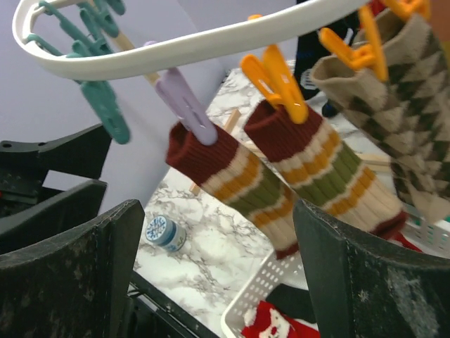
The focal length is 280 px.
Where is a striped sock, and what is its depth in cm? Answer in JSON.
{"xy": [223, 168], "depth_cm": 22.8}
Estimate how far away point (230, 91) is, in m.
0.896
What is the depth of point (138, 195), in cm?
82.6
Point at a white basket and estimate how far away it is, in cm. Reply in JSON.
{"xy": [432, 239], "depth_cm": 36.3}
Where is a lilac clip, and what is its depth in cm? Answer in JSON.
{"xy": [172, 88], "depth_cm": 18.3}
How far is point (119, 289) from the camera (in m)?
0.118
